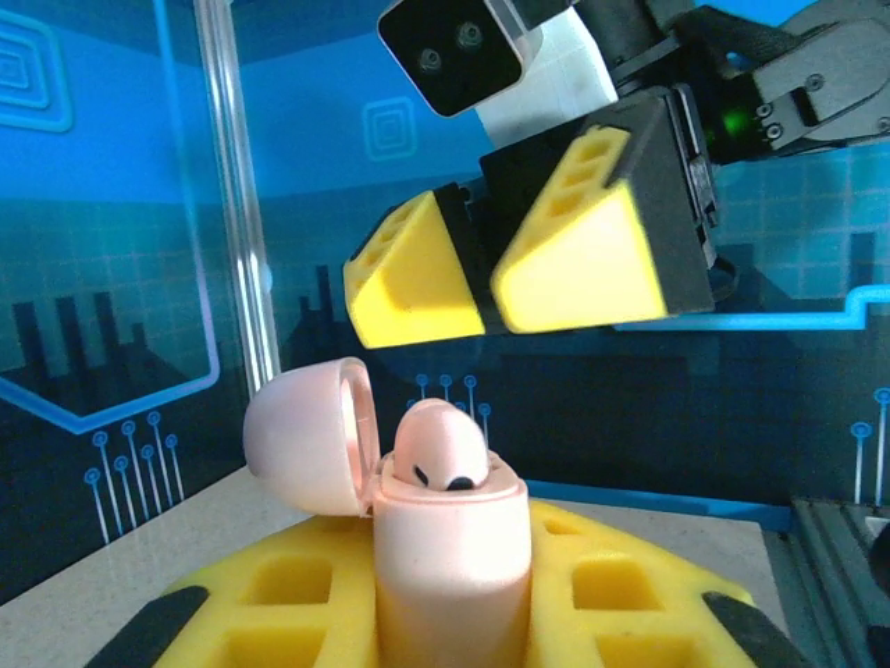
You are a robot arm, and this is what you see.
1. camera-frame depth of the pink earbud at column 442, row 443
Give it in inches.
The depth is 2.7in.
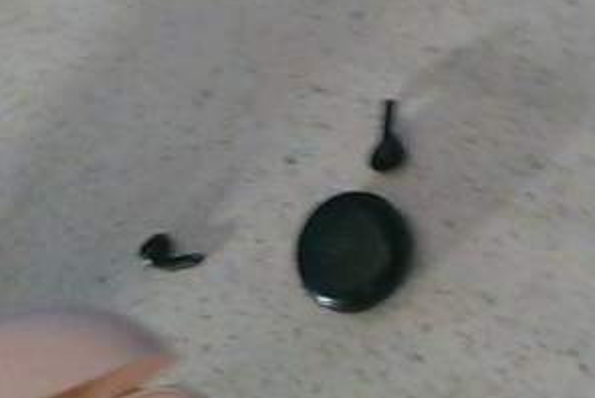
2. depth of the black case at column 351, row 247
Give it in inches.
The depth is 12.3in.
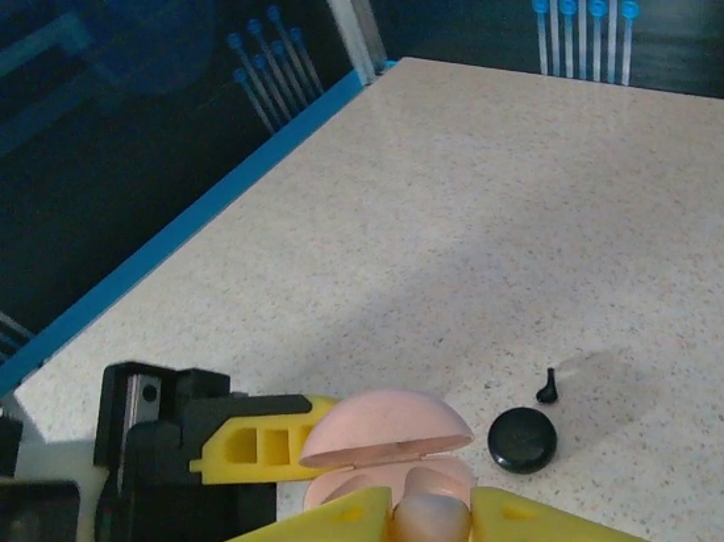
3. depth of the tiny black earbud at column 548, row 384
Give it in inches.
The depth is 15.5in.
